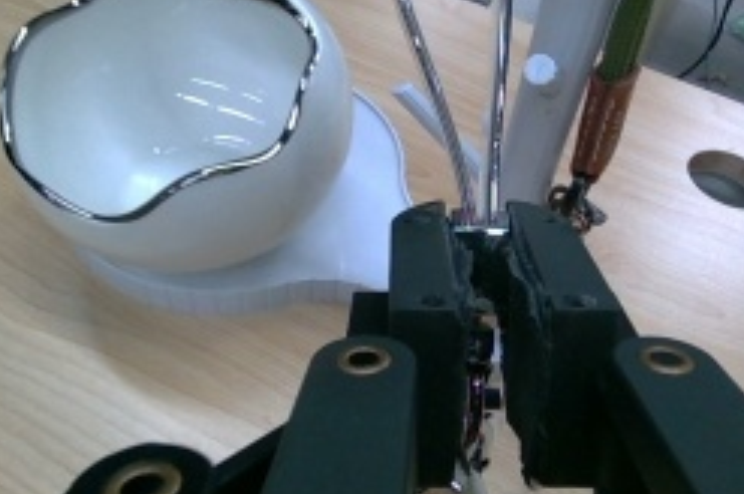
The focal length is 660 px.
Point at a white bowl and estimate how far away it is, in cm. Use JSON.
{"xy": [179, 109], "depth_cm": 30.2}
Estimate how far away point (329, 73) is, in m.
0.244
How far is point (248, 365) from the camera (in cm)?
26.6
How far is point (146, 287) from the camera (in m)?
0.273
